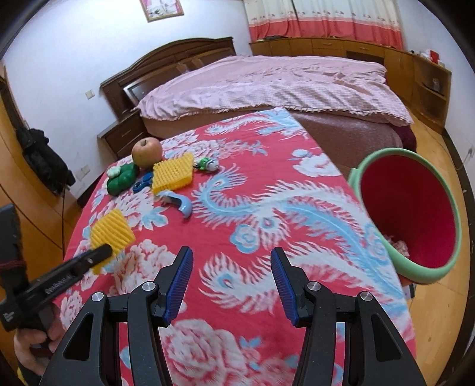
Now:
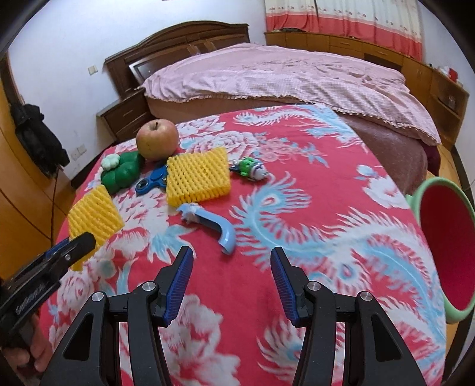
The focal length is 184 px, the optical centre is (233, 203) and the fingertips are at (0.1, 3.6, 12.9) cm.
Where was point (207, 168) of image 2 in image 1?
[178, 168]
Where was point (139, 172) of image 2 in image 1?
[135, 177]
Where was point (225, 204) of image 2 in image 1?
[189, 189]
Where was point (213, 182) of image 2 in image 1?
[181, 175]
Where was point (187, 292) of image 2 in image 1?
[160, 245]
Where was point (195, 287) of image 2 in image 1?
[164, 241]
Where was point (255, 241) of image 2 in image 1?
[204, 209]
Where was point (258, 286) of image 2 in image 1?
[203, 236]
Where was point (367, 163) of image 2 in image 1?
[304, 147]
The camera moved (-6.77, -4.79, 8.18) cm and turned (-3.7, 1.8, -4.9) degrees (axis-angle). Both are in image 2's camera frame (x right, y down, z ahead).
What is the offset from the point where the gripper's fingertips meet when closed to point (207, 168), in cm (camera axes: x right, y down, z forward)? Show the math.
In image 1: (178, 168)
Lens distortion: too large to triangulate
Estimated depth ≈ 22.0 cm
Right of the camera = (x - centre x) · depth / focal length = (207 - 233) · 22.0 / 184 = -3.1 cm
Down from the camera = (y - centre y) · depth / focal length = (168 - 203) · 22.0 / 184 = -4.2 cm
From the fingertips = (right, down, depth) - fingertips = (-3.1, -4.2, 22.0) - (0.1, 3.6, 12.9) = (-3.2, -7.8, 9.1) cm
Would closing now pinch that exact spot? no
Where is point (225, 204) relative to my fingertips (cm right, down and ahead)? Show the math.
In image 1: (189, 189)
Lens distortion: small
Without the rotation = (189, 189) rotated by (3.7, -1.8, 4.9) degrees = (184, 173)
Parallax in x = 184 - 225 = -41 px
Pixels from centre = 184 - 233 = -49 px
Depth = (focal length · move right - pixels from centre · move ahead) / parallax = (184 · (-6.77) - (-49) · 8.18) / (-41) = (-1245.68 - (-400.82)) / (-41) = -844.86 / (-41) = 20.6 cm
Right of the camera = (x - centre x) · depth / focal length = (225 - 233) · 20.6 / 184 = -0.9 cm
Down from the camera = (y - centre y) · depth / focal length = (204 - 203) · 20.6 / 184 = 0.1 cm
From the fingertips = (right, down, depth) - fingertips = (-0.9, 0.1, 20.6) - (0.1, 3.6, 12.9) = (-1.0, -3.5, 7.7) cm
Would closing now pinch that exact spot? no
